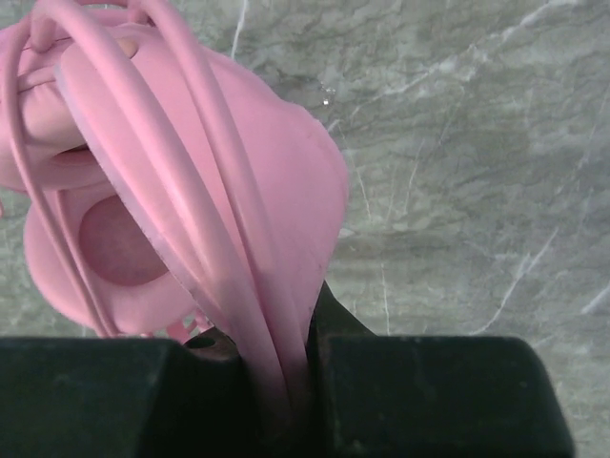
[request] Find the depth of the point at (176, 173).
[reply] 0.068 metres.
[request] Could you estimate how far the point at (579, 364) is from the camera?
[reply] 0.241 metres.
[request] What's the depth of the point at (508, 65) in this frame?
[reply] 0.214 metres.
[request] Is the point at (112, 205) farther from the camera than the point at (202, 188)? Write 1 for yes and 0 for no.
[reply] 1
[request] depth of the point at (276, 260)
[reply] 0.073 metres.
[request] How far does the camera sit from the point at (64, 353)?
[reply] 0.033 metres.
[request] If I drew a straight line from the point at (579, 364) to the point at (112, 205), how long would it be?
[reply] 0.294 metres.
[request] In the actual world, the point at (176, 173) is how far from the point at (64, 353)?
[reply] 0.041 metres.
